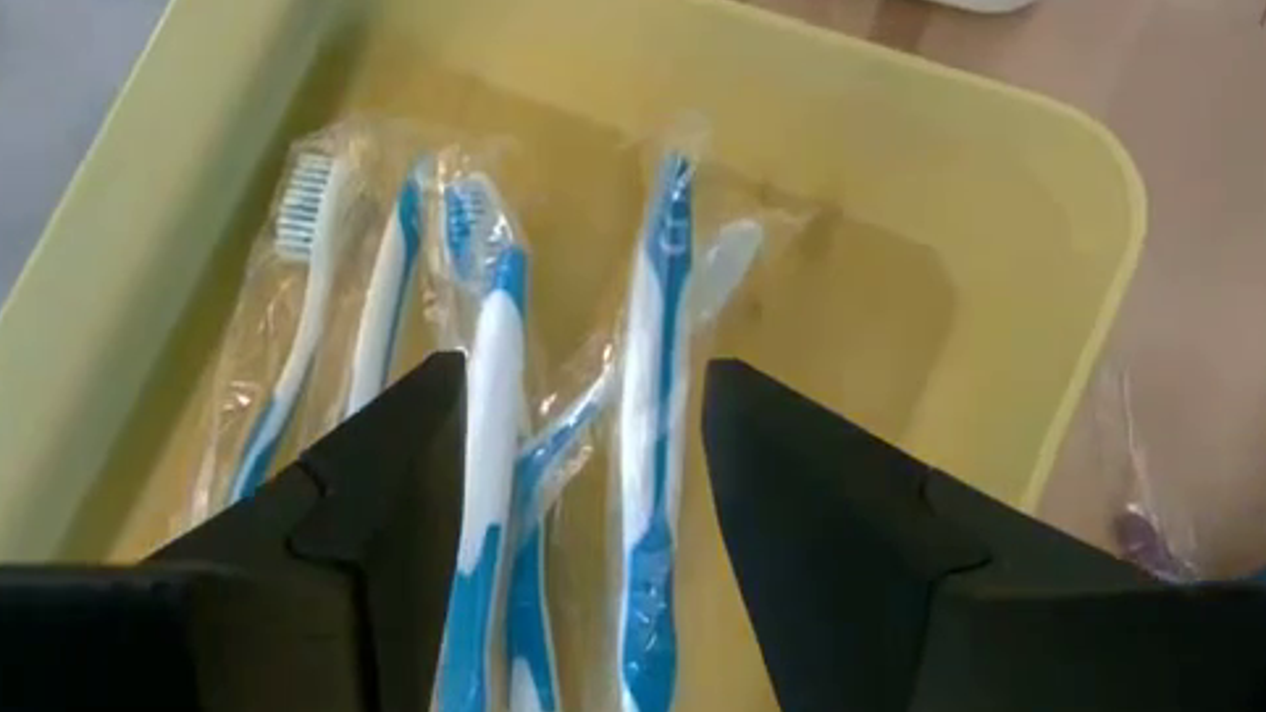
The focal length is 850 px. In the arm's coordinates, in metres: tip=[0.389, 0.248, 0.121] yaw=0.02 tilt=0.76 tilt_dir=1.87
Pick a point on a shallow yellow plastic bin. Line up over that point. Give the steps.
Shallow yellow plastic bin: pixel (140, 177)
Going straight down, the gripper lands at: (650, 475)
Gap right in the image ≈ -0.112 m
Gap up in the image ≈ 0.070 m
Image right, in the arm's axes = (cos(yaw), sin(yaw)) = (cos(0.02), sin(0.02)) = (1.000, 0.020)
Image up, in the arm's axes = (-sin(yaw), cos(yaw)) = (-0.020, 1.000)
Move = gap right · image right + gap up · image up = -0.112 · (1.000, 0.020) + 0.070 · (-0.020, 1.000) = (-0.113, 0.068) m
Goal = tip + move = (0.389, 0.248) + (-0.113, 0.068) = (0.276, 0.316) m
Length of the move = √((-0.113)² + 0.068²) = 0.132 m
Lined up before the move (within 0.02 m)? 0.132 ≥ 0.02, so no
